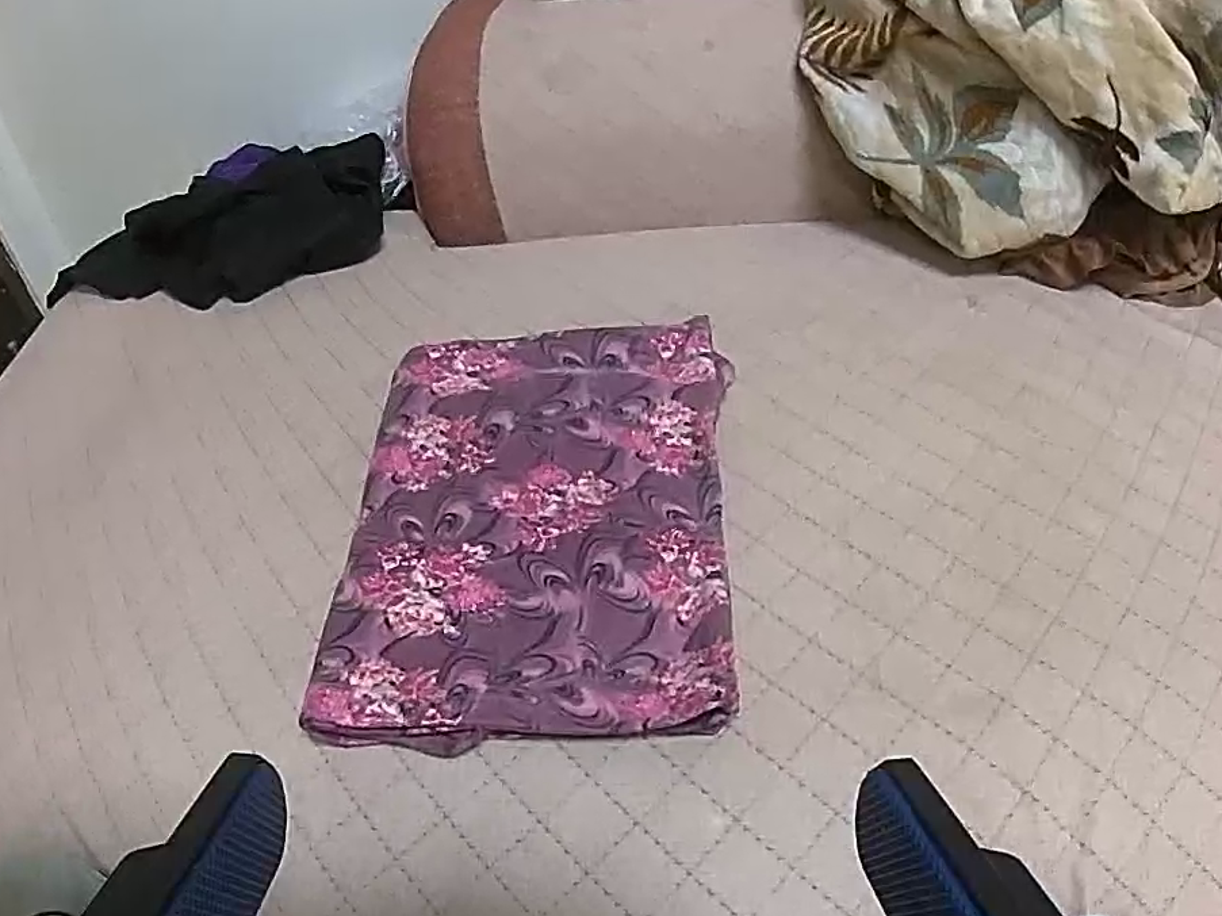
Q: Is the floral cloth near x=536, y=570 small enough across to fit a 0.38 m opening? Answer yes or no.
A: yes
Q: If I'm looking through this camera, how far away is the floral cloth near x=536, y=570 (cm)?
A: Its depth is about 44.1 cm.
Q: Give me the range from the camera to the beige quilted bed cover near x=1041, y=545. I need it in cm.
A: I'd estimate 43.2 cm.
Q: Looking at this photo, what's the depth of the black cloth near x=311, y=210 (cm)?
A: That's 76.9 cm.
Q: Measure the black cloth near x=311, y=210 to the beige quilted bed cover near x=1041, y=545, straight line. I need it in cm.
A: The distance is about 71.6 cm.
